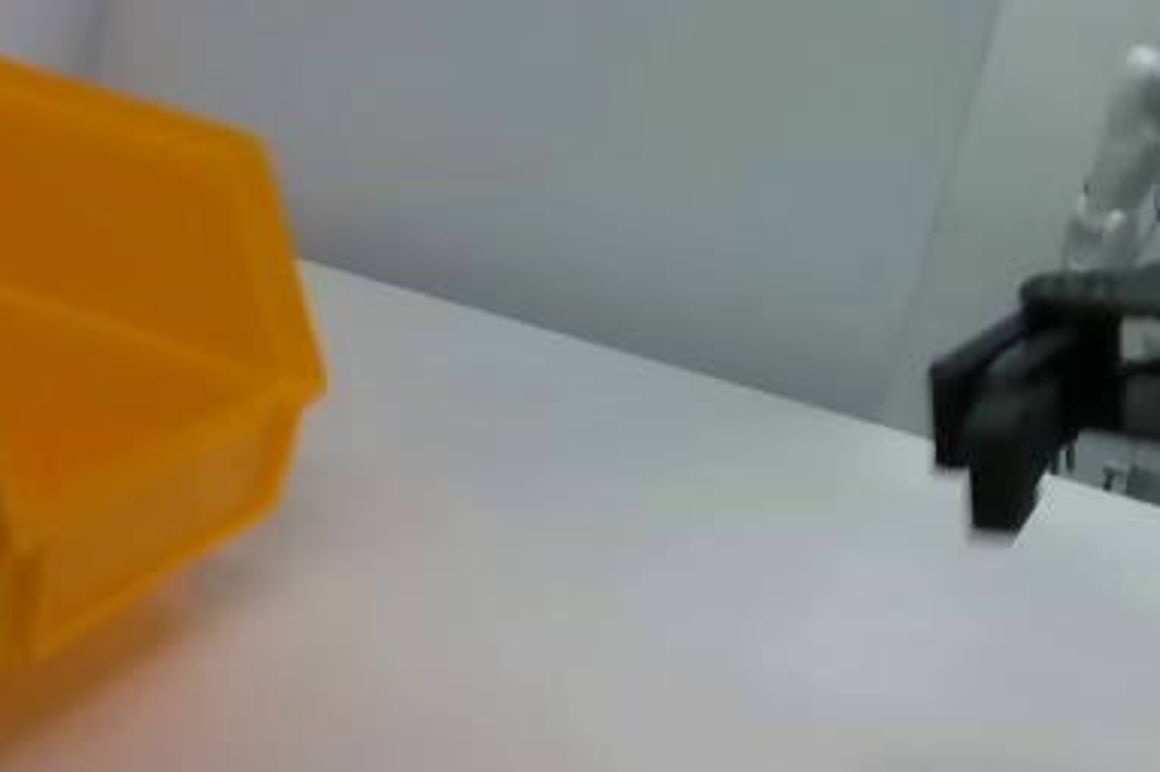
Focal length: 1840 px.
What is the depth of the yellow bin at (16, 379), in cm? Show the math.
Actual span ≈ 16.9 cm
Edge pixels: (46, 74), (46, 709)
Apparent span = 709 - 74 = 635 px
Distance = focal length × actual span / apparent span = 1840 × 16.9 / 635 = 49.0 cm
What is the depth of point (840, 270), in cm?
85.5
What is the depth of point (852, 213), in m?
0.85
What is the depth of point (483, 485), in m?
0.62
